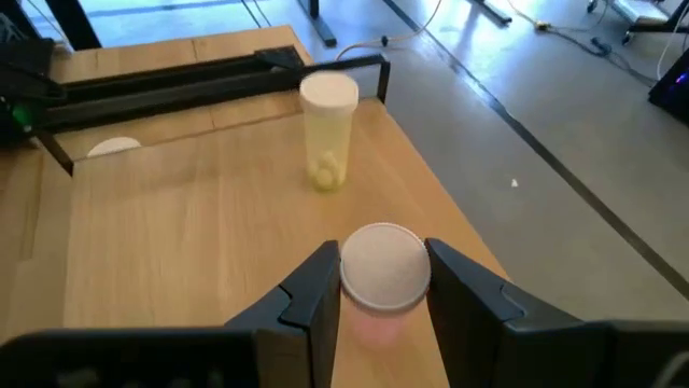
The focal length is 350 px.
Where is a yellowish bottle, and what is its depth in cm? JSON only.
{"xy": [328, 89], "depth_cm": 16.2}
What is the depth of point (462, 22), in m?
2.53
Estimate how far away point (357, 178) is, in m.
0.21
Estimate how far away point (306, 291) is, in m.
0.07
